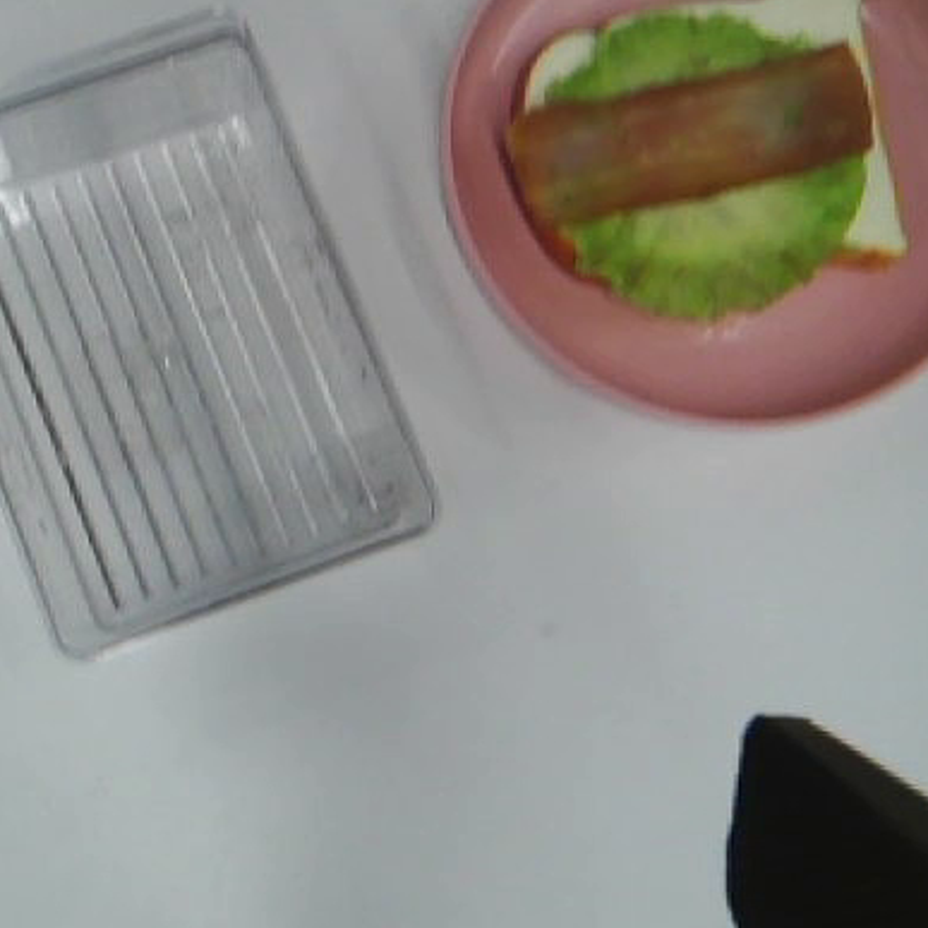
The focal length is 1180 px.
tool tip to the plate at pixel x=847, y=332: 383mm
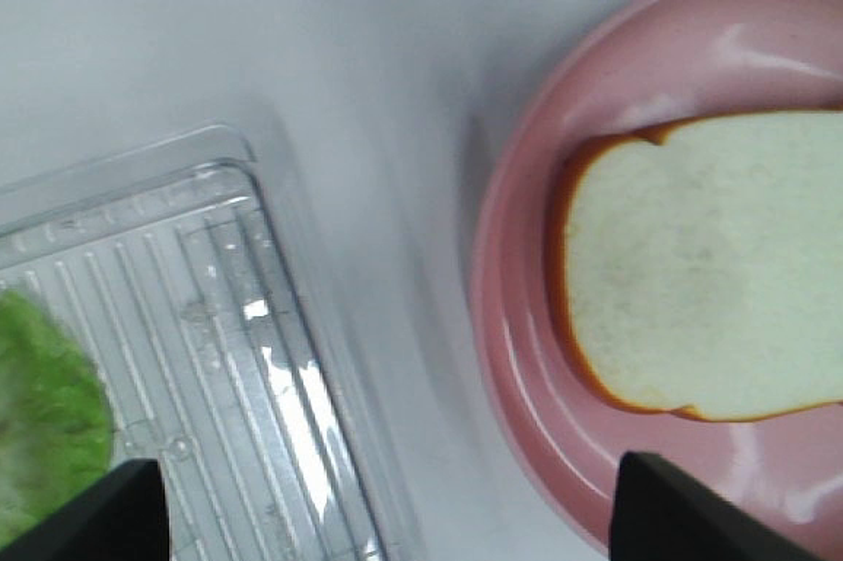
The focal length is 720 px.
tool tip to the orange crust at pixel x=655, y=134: 174mm
